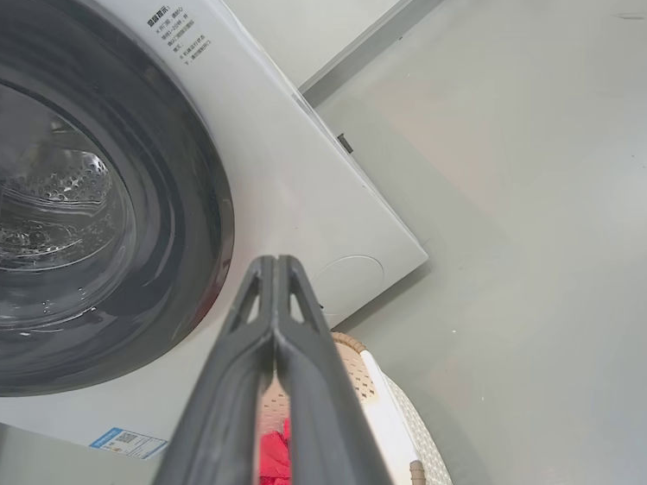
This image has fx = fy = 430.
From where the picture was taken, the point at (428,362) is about 0.557 meters away.
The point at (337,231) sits 0.531 meters from the camera.
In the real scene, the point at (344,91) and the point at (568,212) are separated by 0.701 meters, point to point.
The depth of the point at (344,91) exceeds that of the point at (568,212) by 0.551 meters.
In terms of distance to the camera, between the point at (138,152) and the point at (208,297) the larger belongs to the point at (208,297).
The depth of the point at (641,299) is 0.456 meters.
